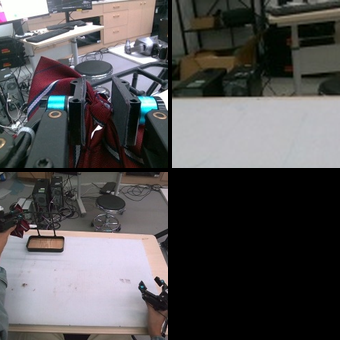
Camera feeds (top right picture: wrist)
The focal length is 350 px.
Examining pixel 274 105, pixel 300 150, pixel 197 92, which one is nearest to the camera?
pixel 300 150

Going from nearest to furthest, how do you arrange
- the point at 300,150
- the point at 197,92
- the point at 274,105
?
the point at 300,150 → the point at 274,105 → the point at 197,92

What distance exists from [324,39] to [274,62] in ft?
1.452

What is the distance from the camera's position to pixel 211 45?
3484mm

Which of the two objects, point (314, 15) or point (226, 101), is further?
point (314, 15)

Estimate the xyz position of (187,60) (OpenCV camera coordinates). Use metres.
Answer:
(-0.555, -0.184, 2.828)

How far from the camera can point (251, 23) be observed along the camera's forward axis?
10.240 feet

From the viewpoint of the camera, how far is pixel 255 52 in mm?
2972

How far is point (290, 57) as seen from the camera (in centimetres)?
295.0

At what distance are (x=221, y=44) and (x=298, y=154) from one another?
3.162 meters

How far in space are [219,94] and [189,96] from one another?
19.8cm

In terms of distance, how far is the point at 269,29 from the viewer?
2959 mm

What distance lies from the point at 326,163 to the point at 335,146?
3.6cm

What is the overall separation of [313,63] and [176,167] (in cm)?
174.6

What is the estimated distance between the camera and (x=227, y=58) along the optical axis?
8.674 feet

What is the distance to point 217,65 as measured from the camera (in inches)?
105.40

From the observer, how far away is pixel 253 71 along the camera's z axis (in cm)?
196.2

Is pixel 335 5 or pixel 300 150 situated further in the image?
pixel 335 5

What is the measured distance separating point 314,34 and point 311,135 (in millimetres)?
2545

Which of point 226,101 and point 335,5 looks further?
point 335,5

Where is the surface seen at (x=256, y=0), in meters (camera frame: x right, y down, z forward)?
(-0.001, -0.712, 3.161)

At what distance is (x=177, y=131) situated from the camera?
0.421 meters

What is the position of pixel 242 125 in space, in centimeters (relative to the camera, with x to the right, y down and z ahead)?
(-1.7, 5.0, 41.9)
